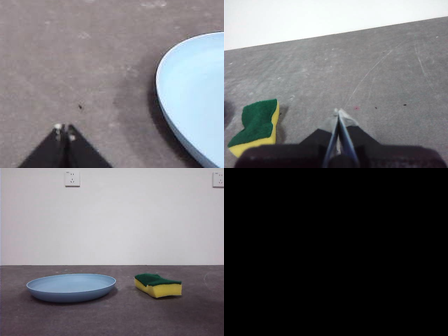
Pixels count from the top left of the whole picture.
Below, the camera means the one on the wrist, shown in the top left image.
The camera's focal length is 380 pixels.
Question: Can you tell if the surface at (191, 57) is more than 240 mm away from the camera?
Answer: Yes.

Question: Does the surface at (95, 140) sit beyond the 130 mm mark from the camera?
Answer: Yes.

Question: Report the depth value at the surface at (222, 93).
Answer: 336 mm from the camera.

Question: Estimate the camera's range to the surface at (174, 84).
Answer: I'd say 330 mm.

Question: Range to the surface at (3, 23)?
Answer: It's roughly 391 mm from the lens.

